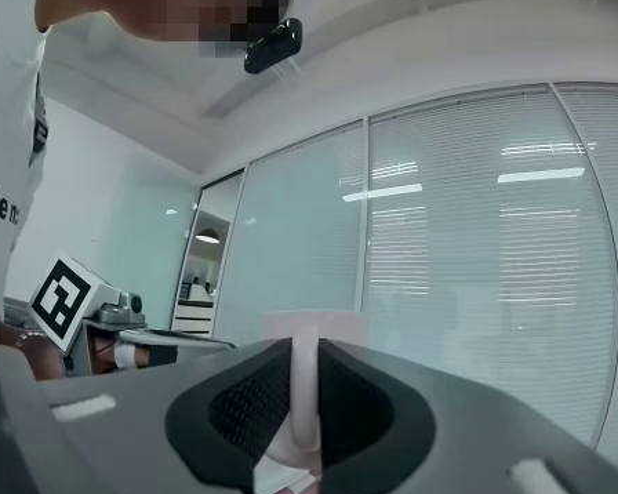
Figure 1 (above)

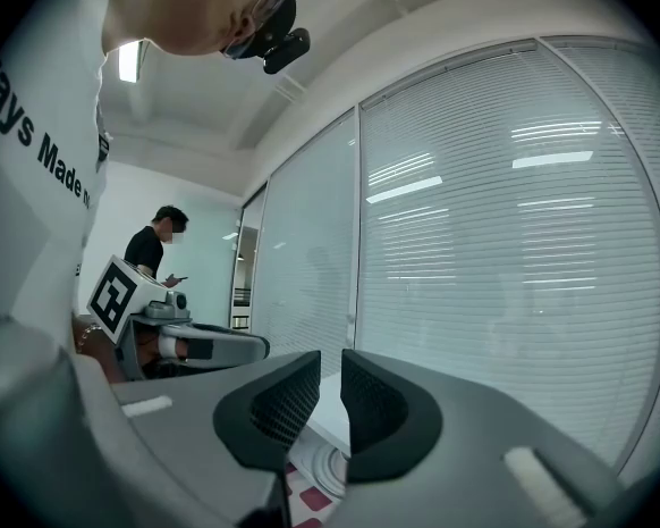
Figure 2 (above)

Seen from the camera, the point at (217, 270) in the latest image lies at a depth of 239 centimetres.
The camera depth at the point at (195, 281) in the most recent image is 216 centimetres.
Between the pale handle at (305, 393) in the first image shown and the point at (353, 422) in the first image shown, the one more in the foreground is the point at (353, 422) in the first image shown.
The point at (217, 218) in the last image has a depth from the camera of 244 centimetres.
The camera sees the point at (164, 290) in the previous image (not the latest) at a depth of 228 centimetres.
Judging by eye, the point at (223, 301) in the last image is 240 centimetres from the camera.
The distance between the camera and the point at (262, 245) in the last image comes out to 159 centimetres.
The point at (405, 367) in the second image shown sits 7 centimetres from the camera.
